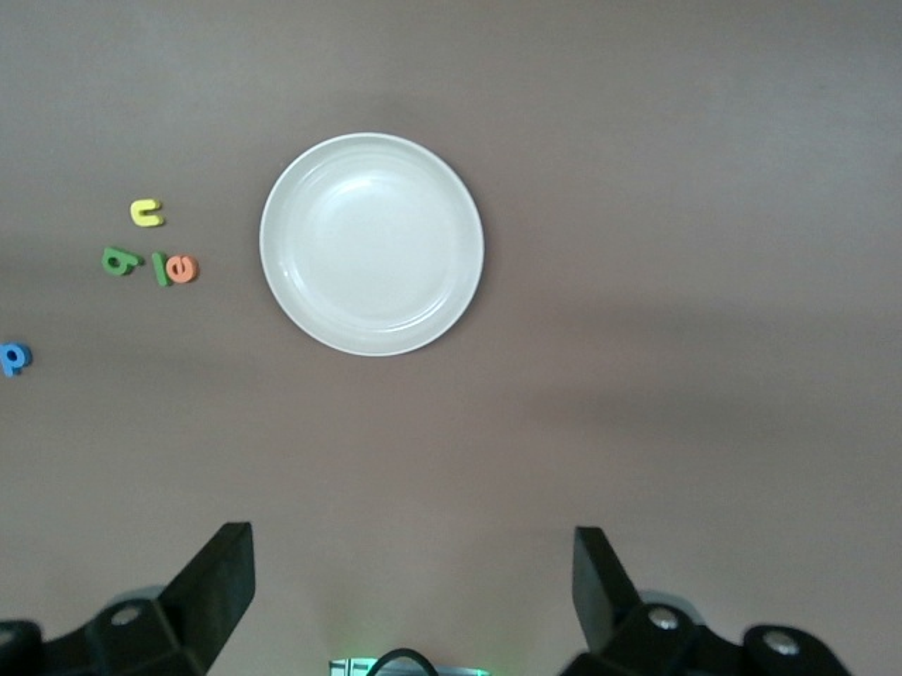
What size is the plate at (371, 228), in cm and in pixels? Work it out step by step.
Real size ≈ 19.9 cm
Edges: (260, 244), (482, 244)
Size in pixels = 482 - 260 = 222 px
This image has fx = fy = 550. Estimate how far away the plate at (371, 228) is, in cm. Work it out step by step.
Distance from the camera = focal length · real size / size in pixels = 550 · 19.9 / 222 = 49.3 cm
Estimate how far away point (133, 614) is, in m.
0.106
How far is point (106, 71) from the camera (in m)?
0.470
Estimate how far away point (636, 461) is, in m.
0.561
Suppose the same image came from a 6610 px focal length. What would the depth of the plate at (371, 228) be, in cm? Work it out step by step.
Distance from the camera = focal length · real size / size in pixels = 6610 · 19.9 / 222 = 592.5 cm
